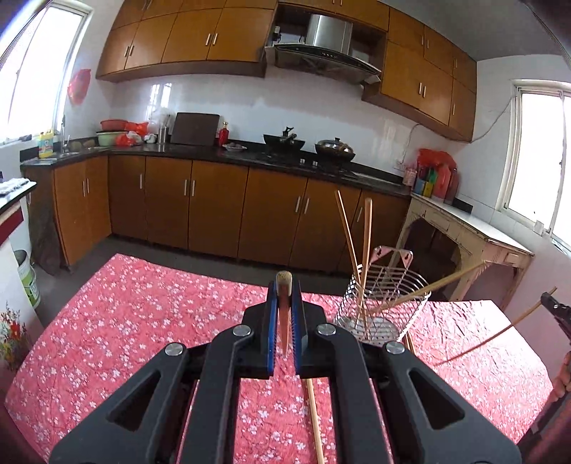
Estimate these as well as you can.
Operator: I need the actual distance from point (241, 268) to point (348, 167), not the on-screen one.
A. 2.30 m B. 1.25 m
Robot: B
Operator: For the log: distance between point (198, 159) and point (137, 319)?
A. 1.18 m B. 0.61 m
Robot: A
Operator: Quick sanity check: point (137, 319) more than 0.6 m out from the camera?
A. No B. Yes
Robot: A
Operator: What's the length of the vector from point (332, 61) to point (185, 141)?
A. 0.74 m B. 0.23 m C. 0.41 m D. 1.32 m
Robot: D
Operator: Farther one, point (348, 167) or point (198, 159)?
A. point (198, 159) B. point (348, 167)
Robot: B
